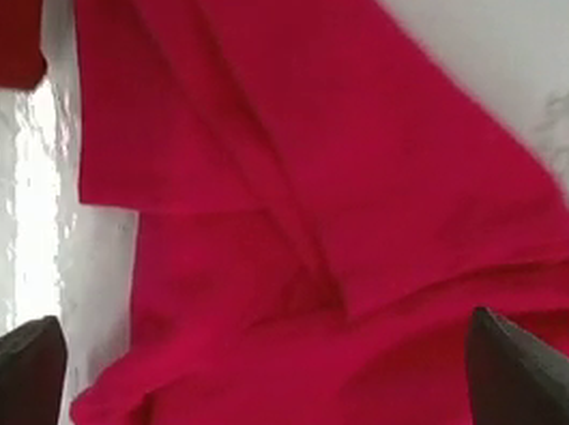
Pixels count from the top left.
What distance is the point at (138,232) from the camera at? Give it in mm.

219 millimeters

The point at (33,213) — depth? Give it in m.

0.225 meters

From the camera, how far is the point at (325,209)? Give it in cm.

22.1 centimeters

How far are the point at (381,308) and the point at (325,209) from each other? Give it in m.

0.034 meters

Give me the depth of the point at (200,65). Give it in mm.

199 millimeters

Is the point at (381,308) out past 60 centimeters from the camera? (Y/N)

N

